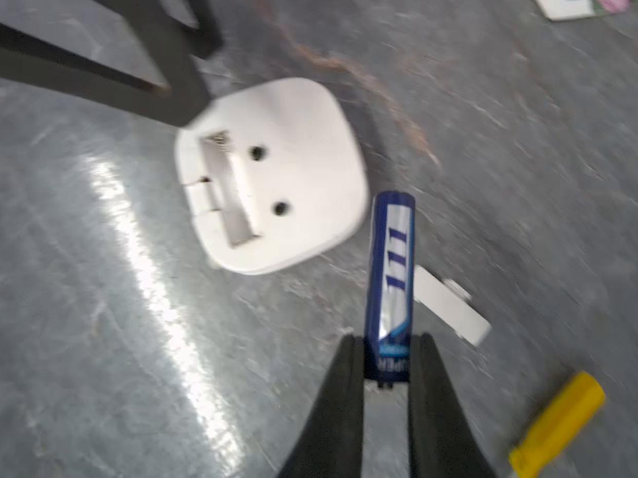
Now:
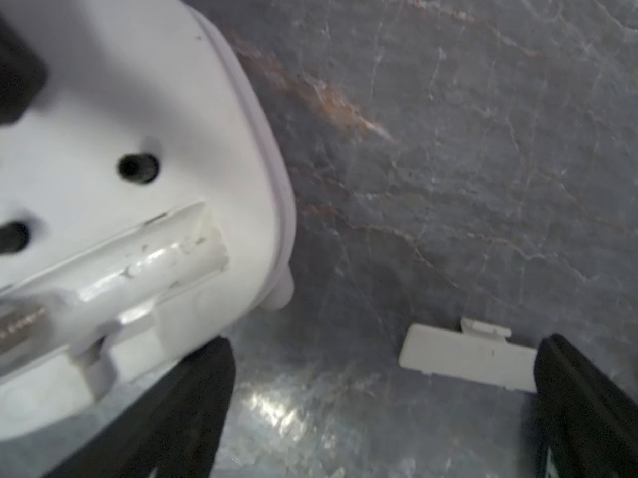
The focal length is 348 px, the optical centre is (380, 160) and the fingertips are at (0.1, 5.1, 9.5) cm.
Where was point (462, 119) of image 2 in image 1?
[480, 174]
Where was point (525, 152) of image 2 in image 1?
[508, 206]
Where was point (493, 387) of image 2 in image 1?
[450, 328]
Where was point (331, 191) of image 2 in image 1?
[400, 178]
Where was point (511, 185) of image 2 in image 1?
[496, 220]
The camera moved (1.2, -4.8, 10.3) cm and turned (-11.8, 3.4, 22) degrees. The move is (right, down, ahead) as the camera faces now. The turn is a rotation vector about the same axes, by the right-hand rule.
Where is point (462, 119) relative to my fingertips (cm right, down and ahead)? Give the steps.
Same point in image 1: (480, 174)
Lens distortion: small, but non-square pixels can throw off triangulation
Estimated depth ≈ 13.4 cm
Right of the camera ≈ 3.1 cm
Down from the camera ≈ -1.4 cm
Offset = (right, down, depth) - fingertips = (3.1, -1.4, 13.4) - (0.1, 5.1, 9.5) = (3.0, -6.5, 3.9) cm
Between the fingers? no
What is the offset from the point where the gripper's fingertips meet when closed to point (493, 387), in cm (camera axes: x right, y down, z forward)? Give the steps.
Same point in image 1: (450, 328)
Lens distortion: small
With the camera's turn undone = (450, 328) rotated by (11.8, -3.4, -22) degrees = (466, 216)
Parallax in y = 216 - 387 = -171 px
Pixels from centre = 216 - 160 = 56 px
Depth = (focal length · move down - pixels from centre · move ahead) / parallax = (348 · (-4.8) - 56 · 10.3) / (-171) = (-1670.4 - 576.8) / (-171) = -2247.2 / (-171) = 13.1 cm
Right of the camera ≈ 4.3 cm
Down from the camera ≈ 8.0 cm
Offset = (right, down, depth) - fingertips = (4.3, 8.0, 13.1) - (0.1, 5.1, 9.5) = (4.2, 2.9, 3.6) cm
Between the fingers? no
